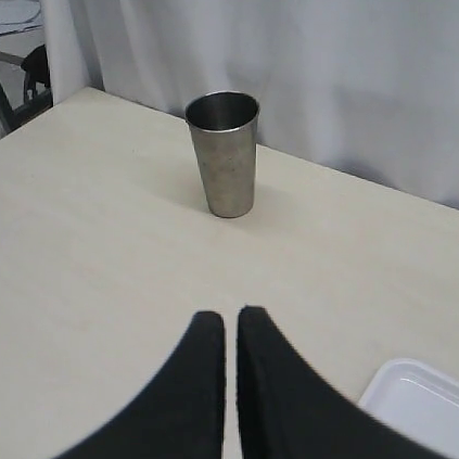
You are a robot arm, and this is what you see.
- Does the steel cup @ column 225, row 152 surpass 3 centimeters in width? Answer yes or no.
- Yes.
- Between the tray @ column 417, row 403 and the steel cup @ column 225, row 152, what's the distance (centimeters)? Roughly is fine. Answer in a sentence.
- The distance of the tray @ column 417, row 403 from the steel cup @ column 225, row 152 is about 33 centimeters.
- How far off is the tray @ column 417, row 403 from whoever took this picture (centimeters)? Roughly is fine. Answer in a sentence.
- Along the camera's viewing axis, the tray @ column 417, row 403 is 50 centimeters out.
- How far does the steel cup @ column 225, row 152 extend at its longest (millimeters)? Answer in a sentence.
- The length of the steel cup @ column 225, row 152 is about 162 millimeters.
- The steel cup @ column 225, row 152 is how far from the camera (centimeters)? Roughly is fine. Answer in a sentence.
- In this image, the depth of the steel cup @ column 225, row 152 is roughly 64 centimeters.
